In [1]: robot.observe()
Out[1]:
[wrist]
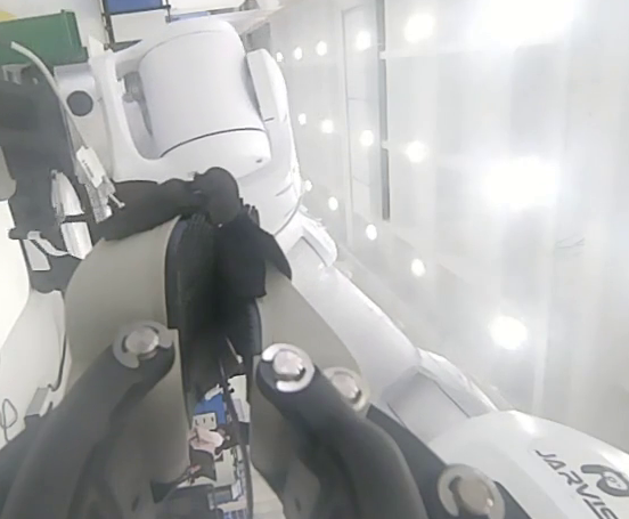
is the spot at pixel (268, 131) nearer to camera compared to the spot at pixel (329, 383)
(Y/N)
N
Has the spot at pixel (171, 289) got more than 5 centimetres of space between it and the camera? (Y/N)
Y
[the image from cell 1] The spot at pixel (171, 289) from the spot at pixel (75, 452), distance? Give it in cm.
About 4.2 centimetres.
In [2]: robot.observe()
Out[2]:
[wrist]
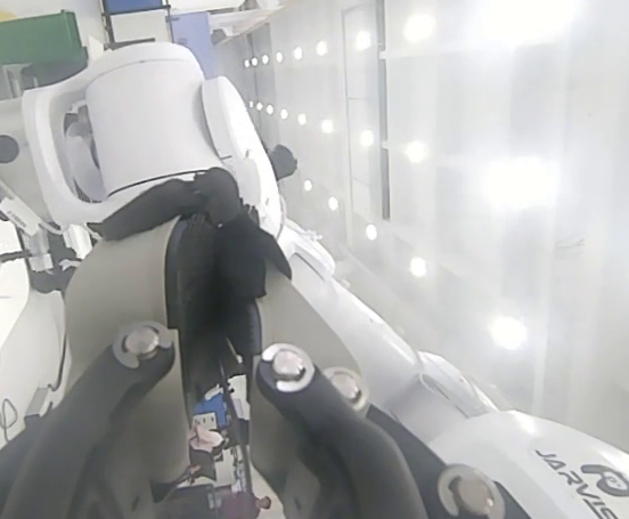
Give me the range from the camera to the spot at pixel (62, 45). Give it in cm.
It's about 216.7 centimetres away.
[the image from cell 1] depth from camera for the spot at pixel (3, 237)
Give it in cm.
Depth: 67.1 centimetres.
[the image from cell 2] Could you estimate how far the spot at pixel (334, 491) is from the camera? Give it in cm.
Roughly 8.3 centimetres.
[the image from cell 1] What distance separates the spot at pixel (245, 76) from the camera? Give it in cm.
It's about 32.9 centimetres away.
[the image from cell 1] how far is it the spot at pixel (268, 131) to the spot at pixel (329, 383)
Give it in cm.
I'd say 27.6 centimetres.
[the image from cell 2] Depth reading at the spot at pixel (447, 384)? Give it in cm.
I'd estimate 63.3 centimetres.
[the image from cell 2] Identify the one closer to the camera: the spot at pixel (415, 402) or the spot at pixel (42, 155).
Should be the spot at pixel (42, 155).
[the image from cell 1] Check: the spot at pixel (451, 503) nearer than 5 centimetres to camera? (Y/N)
N
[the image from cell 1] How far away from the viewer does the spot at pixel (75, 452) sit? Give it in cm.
Around 7.2 centimetres.
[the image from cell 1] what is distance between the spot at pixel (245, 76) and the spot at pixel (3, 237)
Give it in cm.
Estimated: 54.0 centimetres.
